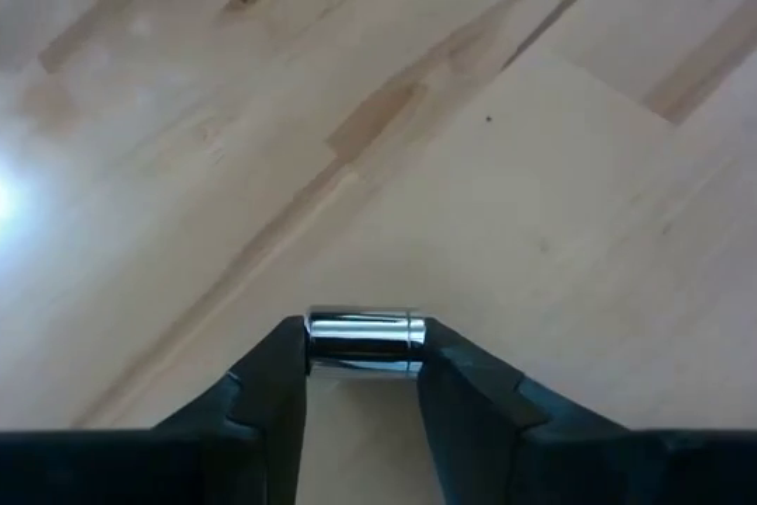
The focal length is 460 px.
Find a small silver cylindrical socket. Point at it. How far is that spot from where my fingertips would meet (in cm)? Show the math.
Where the fingertips would meet: at (361, 336), depth ≈ 11.0 cm
Small silver cylindrical socket: at (366, 341), depth ≈ 9.6 cm
Forward = object depth − fingertip depth = 9.6 − 11.0 = -1.4 cm
Right of the fingertips ≈ 0.0 cm
Down from the fingertips ≈ -0.1 cm
Straight-line distance = √(forward² + right² + down²) = √((-1.4)² + 0.0² + (-0.1)²) = 1.4 cm
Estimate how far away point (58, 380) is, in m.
0.126
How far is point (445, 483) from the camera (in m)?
0.084
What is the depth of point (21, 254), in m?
0.140
